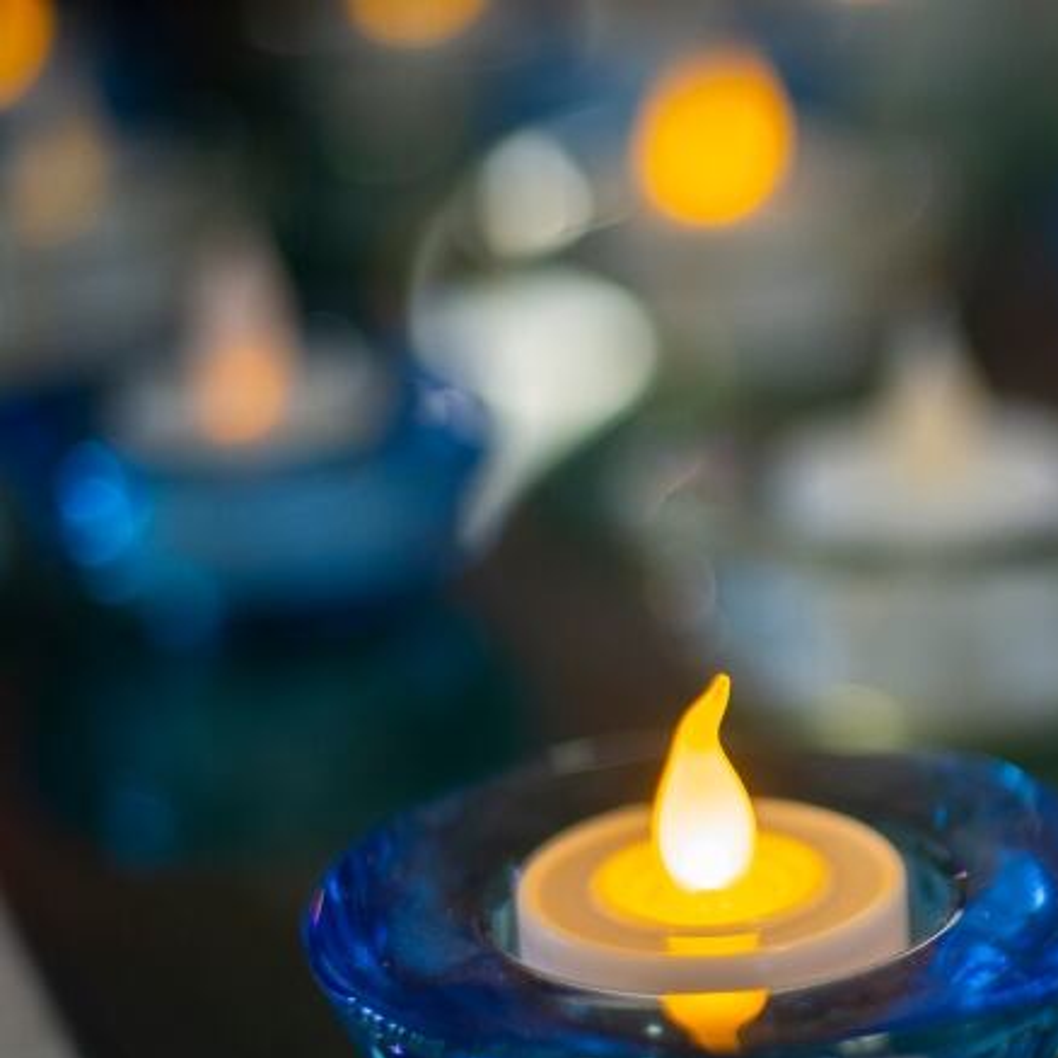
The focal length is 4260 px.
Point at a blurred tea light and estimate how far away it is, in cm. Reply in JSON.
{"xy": [933, 462], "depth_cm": 52.5}
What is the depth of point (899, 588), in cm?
49.4
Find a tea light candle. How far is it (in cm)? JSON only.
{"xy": [713, 977], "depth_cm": 37.9}
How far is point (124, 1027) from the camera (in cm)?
44.2
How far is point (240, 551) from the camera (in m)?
0.53
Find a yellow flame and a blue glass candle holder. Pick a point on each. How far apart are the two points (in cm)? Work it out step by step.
Yellow flame: at (704, 800), depth ~ 39.1 cm
Blue glass candle holder: at (805, 1047), depth ~ 36.4 cm
Offset across the image ~ 2.2 cm
Depth offset = 39.1 - 36.4 = 2.7 cm
Total distance = sqrt(offset across the image**2 + depth offset**2) = sqrt(2.2**2 + 2.7**2) = 3.5 cm
